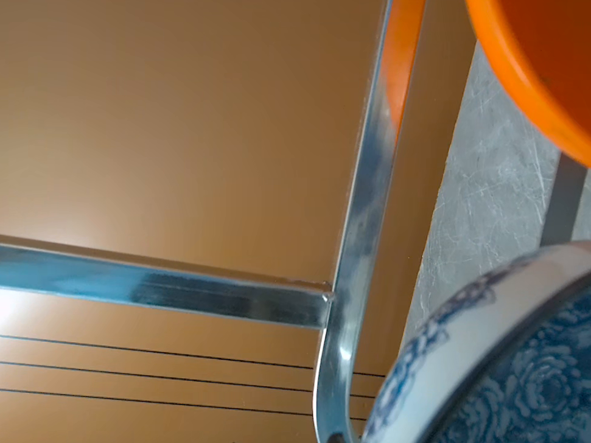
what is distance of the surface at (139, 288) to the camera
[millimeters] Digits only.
130

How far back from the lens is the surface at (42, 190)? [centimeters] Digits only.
52.6

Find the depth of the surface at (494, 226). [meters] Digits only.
0.312

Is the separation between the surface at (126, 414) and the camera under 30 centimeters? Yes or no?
no

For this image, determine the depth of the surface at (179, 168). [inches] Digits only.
20.3

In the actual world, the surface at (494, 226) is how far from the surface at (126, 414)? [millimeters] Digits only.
541

